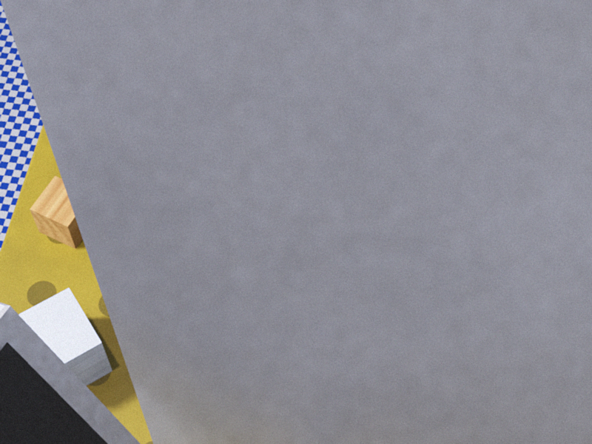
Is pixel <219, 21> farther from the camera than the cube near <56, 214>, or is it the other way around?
The cube near <56, 214>
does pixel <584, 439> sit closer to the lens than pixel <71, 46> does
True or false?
False
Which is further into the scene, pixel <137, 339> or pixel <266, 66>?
Pixel <137, 339>
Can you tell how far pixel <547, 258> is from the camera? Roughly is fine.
27 centimetres
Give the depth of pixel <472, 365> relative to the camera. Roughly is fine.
34 centimetres
